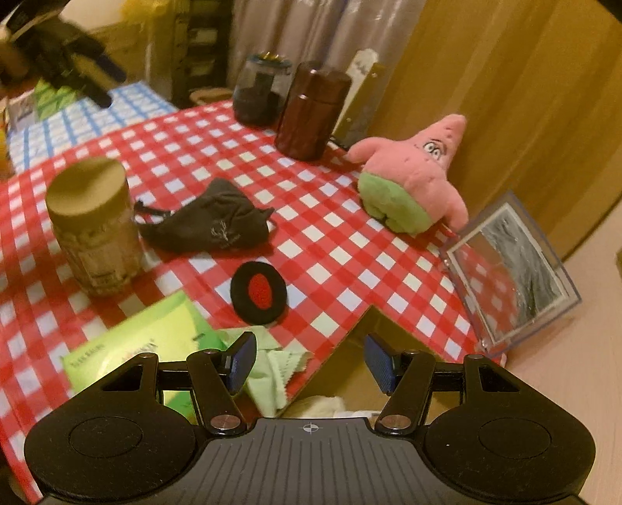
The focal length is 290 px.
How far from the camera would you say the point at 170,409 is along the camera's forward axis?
61 mm

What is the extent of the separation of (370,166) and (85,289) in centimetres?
46.9

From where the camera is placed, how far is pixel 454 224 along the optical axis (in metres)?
0.46

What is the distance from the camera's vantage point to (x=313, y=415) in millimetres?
236

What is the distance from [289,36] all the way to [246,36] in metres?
0.46

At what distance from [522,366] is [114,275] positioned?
0.58m

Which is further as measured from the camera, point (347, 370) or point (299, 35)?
point (299, 35)

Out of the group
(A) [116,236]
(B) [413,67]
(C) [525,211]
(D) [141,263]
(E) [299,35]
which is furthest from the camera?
(E) [299,35]

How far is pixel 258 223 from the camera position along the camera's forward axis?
0.36 meters

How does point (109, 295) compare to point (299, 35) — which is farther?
point (299, 35)

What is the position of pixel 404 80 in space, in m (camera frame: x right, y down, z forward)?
(0.189, -0.379, 0.477)

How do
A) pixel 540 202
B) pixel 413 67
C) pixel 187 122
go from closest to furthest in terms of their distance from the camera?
pixel 540 202, pixel 413 67, pixel 187 122

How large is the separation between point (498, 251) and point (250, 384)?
0.41 meters

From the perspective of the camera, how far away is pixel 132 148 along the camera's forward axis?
444 mm

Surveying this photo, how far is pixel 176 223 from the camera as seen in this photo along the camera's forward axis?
0.32m

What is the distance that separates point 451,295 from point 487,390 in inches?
16.07

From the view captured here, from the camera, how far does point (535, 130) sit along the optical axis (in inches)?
14.15

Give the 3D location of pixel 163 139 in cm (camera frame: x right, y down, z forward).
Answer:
(-29.5, -25.6, 48.6)

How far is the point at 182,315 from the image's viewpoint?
21.1 cm

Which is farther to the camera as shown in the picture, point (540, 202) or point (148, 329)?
point (540, 202)

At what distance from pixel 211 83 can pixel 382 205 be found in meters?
2.26

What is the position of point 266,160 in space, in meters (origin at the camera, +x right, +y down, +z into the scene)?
(-0.087, -0.209, 0.536)

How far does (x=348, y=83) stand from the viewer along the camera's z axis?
1.514 feet
